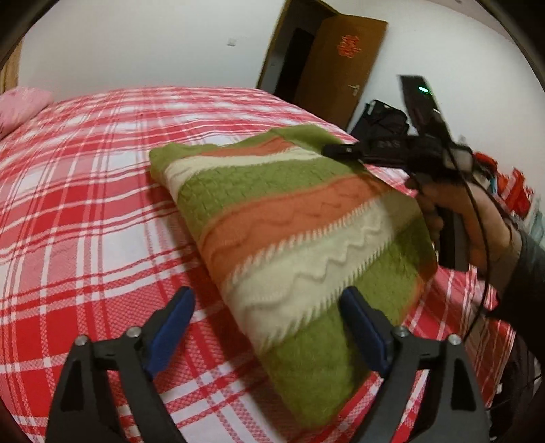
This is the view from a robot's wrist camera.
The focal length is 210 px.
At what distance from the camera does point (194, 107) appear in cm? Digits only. 50.2
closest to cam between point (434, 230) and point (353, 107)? point (434, 230)
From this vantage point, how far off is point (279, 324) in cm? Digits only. 9.0
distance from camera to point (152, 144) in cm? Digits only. 28.5
